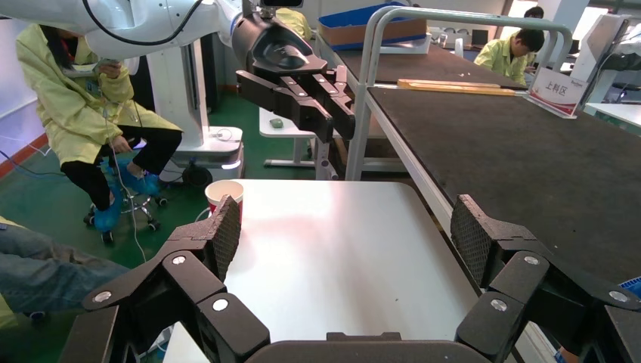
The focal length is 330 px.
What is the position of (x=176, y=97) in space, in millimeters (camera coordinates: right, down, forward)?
(-910, -543, 2043)

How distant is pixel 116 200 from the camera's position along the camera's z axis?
1719 mm

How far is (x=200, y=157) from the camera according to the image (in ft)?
7.396

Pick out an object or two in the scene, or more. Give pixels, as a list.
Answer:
- paper cup (224,193)

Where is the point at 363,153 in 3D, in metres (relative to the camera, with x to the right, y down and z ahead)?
(0.149, -0.118, 1.216)

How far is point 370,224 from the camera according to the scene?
81.2 centimetres

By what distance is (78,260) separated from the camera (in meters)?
1.323

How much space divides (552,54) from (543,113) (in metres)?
0.267

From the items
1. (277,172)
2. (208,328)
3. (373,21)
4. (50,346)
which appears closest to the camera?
(208,328)

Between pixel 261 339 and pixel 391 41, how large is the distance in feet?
5.929

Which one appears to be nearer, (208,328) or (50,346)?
(208,328)

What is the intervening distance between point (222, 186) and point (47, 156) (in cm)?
273.8

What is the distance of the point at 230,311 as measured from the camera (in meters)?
0.079

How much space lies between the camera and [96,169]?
149.4 cm

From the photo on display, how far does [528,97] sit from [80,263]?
1.820 m

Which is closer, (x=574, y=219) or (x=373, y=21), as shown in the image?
(x=574, y=219)

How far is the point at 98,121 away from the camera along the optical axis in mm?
1513

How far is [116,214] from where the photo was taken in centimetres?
174.3
